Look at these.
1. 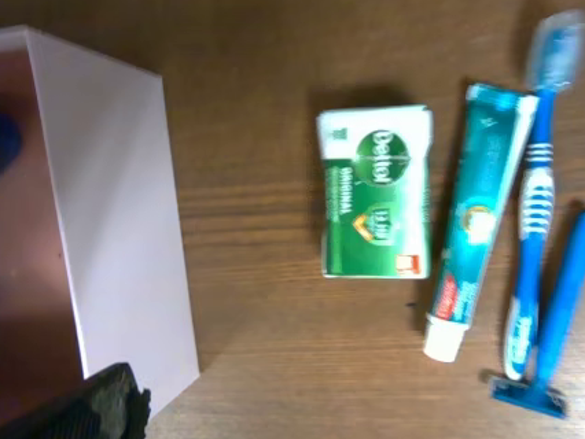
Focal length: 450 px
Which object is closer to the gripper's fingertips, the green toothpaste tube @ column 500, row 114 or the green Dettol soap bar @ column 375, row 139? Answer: The green Dettol soap bar.
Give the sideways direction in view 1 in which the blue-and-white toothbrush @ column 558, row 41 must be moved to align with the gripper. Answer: Left.
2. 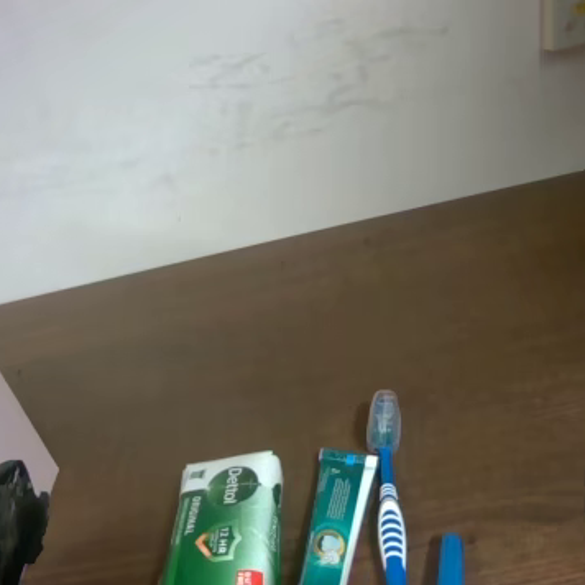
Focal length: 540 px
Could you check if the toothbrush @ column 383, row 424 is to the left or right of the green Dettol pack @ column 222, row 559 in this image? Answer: Right.
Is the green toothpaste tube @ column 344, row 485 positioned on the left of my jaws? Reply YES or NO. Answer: NO.
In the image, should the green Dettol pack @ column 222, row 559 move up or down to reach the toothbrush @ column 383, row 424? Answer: Up.
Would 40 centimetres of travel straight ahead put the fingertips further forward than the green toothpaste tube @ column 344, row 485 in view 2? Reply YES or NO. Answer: YES.
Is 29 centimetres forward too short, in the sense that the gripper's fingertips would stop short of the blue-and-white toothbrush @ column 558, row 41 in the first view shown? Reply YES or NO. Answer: NO.
